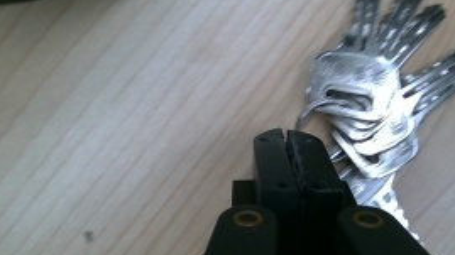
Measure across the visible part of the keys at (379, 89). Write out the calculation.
Real size ≈ 3.9 cm
Edges: (314, 59), (430, 112)
Size in pixels = √((430 - 314)² + (112 - 59)²) = 128 px
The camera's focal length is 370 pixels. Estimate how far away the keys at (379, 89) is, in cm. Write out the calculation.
Depth = focal length · real size / size in pixels = 370 · 3.9 / 128 = 11.3 cm
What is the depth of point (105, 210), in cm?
11.0
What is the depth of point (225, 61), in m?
0.112
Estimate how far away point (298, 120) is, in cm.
11.3
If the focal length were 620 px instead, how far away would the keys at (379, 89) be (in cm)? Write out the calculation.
Depth = focal length · real size / size in pixels = 620 · 3.9 / 128 = 18.9 cm
